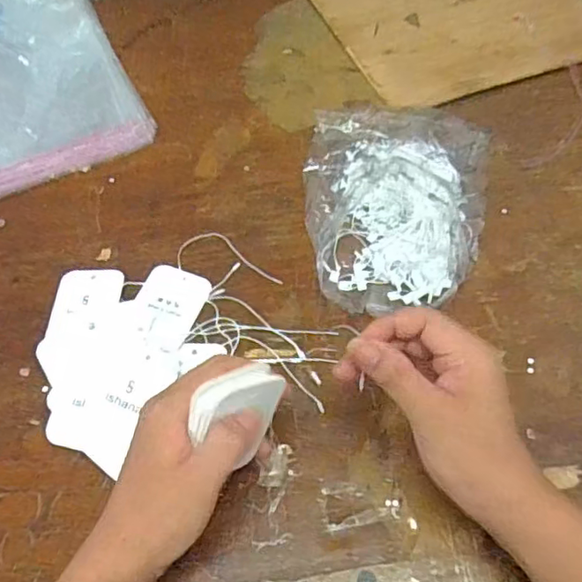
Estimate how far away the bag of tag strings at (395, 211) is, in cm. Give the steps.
Opposite edges: (377, 108), (377, 315)
Real size ≈ 17.0 cm
Apparent size = 315 - 108 = 207 px
Focal length ≈ 580 px
Distance from the camera = focal length · real size / apparent size = 580 · 17.0 / 207 = 47.6 cm
